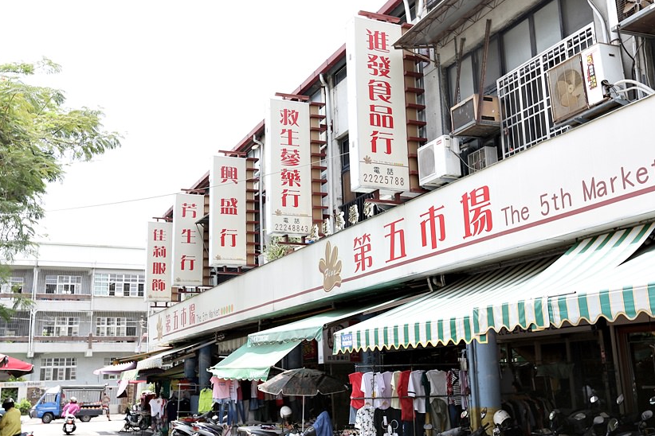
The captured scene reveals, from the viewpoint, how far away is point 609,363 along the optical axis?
1138 cm

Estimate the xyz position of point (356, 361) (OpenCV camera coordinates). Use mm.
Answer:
(577, 2859, 13544)

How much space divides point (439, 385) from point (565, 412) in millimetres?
2142

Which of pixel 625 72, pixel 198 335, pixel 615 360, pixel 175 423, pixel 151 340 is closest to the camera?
pixel 625 72

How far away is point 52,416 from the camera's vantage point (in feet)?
125

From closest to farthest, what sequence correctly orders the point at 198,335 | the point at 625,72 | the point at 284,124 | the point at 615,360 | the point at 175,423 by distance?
the point at 625,72 < the point at 615,360 < the point at 284,124 < the point at 175,423 < the point at 198,335

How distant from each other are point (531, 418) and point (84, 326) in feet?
146

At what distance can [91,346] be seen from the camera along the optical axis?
49196 mm

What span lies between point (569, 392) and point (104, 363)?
144 ft

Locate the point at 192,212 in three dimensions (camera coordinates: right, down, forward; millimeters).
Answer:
(-4407, -194, 22154)

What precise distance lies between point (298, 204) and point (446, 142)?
14.9 feet

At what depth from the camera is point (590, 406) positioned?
34.8 ft

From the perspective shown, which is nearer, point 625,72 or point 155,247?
point 625,72

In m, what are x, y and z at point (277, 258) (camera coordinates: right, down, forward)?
(-1.17, 0.97, 16.01)

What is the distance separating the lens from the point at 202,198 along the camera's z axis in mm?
22254

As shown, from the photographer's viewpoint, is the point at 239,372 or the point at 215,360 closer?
the point at 239,372

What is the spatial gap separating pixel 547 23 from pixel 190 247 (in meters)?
14.4

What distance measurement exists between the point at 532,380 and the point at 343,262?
4.16 m

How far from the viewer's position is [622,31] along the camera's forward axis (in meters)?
8.64

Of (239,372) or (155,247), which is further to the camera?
(155,247)

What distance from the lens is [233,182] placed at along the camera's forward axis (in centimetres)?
1790

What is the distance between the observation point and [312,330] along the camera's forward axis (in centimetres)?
1174

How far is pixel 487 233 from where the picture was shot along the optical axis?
966 cm
